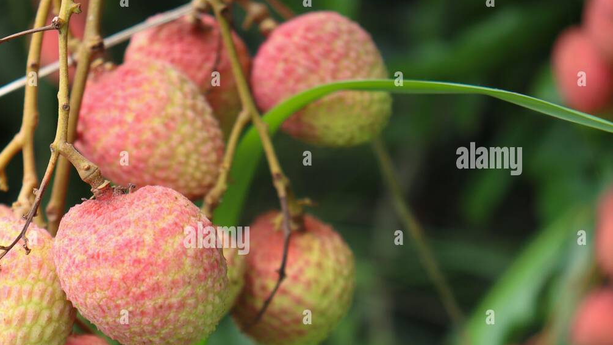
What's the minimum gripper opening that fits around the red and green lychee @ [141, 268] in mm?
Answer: 34 millimeters
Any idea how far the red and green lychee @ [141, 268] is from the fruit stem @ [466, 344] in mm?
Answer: 147 millimeters
